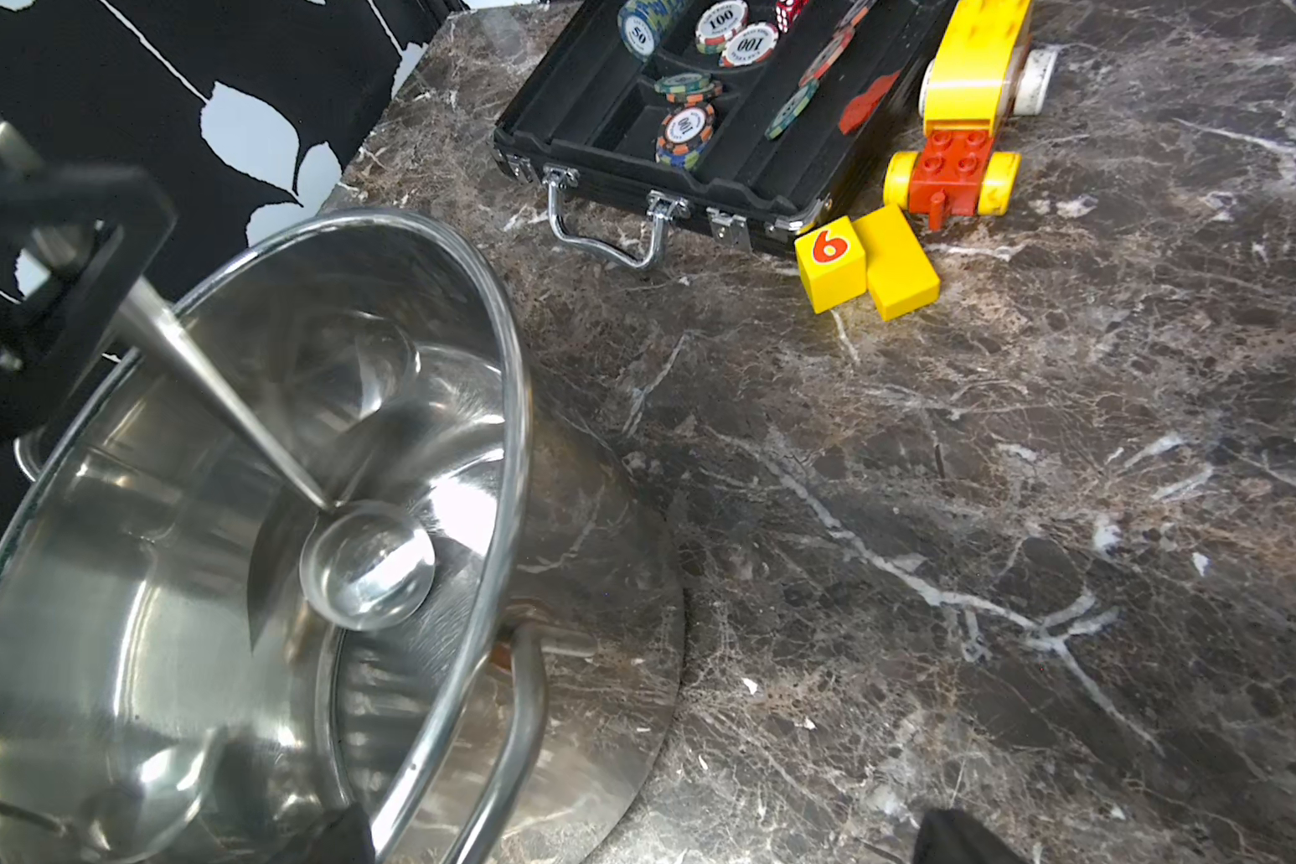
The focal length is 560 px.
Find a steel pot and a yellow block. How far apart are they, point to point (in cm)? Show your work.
Steel pot: pixel (143, 633), depth ≈ 26.8 cm
Yellow block: pixel (903, 281), depth ≈ 29.2 cm
Gap in the image plane ≈ 40.9 cm
Depth gap = 29.2 - 26.8 = 2.4 cm
Distance = sqrt(gap in the image plane^2 + depth gap^2) = sqrt(40.9^2 + 2.4^2) = 41.0 cm
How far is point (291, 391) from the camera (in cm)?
26.9
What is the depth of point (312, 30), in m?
0.57
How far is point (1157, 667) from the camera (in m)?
0.21
